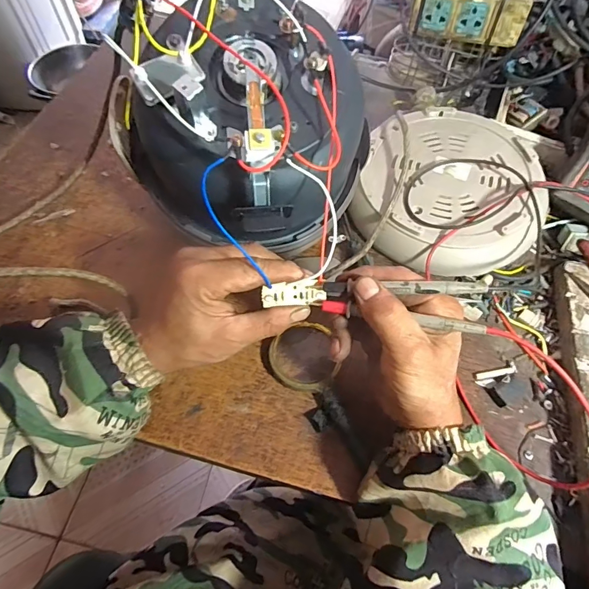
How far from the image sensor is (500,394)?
0.381 m

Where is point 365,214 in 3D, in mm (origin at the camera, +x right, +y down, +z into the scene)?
(77, -88, 448)

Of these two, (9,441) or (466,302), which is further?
(466,302)

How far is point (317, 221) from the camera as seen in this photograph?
41.3cm

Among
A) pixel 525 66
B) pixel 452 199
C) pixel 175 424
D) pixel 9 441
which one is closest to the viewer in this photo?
pixel 9 441

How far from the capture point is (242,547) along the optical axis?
47.4cm

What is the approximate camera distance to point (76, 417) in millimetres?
283

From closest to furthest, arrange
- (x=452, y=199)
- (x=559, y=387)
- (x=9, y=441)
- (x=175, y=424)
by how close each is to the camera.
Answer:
(x=9, y=441)
(x=175, y=424)
(x=559, y=387)
(x=452, y=199)

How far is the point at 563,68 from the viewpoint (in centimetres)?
52.2

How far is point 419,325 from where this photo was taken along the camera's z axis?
0.933 ft

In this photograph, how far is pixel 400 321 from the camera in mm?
274

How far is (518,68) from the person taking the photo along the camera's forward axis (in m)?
0.574

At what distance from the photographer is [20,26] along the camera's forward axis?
141.2 centimetres

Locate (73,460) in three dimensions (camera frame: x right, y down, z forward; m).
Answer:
(-0.166, 0.125, 0.309)

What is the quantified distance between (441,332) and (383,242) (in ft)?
0.565

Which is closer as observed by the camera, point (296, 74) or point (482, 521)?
point (482, 521)

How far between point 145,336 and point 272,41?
25.4cm

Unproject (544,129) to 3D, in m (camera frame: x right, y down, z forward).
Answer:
(0.319, -0.211, 0.525)

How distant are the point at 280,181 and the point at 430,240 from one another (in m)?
0.185

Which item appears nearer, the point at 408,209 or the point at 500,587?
the point at 500,587

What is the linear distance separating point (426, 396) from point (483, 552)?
0.326ft

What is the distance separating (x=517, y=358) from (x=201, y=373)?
0.310 m

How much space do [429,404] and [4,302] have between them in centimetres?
39.4
